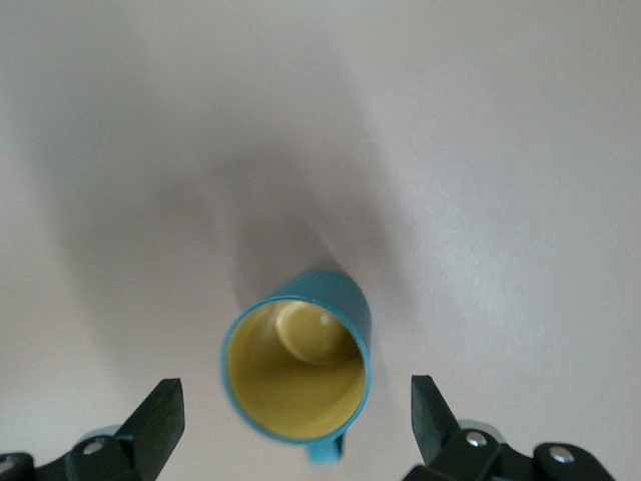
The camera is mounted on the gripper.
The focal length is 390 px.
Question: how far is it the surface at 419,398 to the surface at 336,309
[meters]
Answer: The actual distance between the surface at 419,398 and the surface at 336,309 is close to 0.076 meters.

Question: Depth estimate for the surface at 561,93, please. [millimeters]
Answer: The camera is separated from the surface at 561,93 by 251 millimeters.

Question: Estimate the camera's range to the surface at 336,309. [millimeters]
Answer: Relative to the camera, the surface at 336,309 sits at a depth of 203 millimeters.

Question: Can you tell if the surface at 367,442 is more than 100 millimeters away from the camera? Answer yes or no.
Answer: yes

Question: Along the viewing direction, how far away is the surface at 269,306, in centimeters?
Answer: Relative to the camera, the surface at 269,306 sits at a depth of 27.1 centimeters.

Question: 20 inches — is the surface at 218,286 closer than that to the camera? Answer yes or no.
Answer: yes

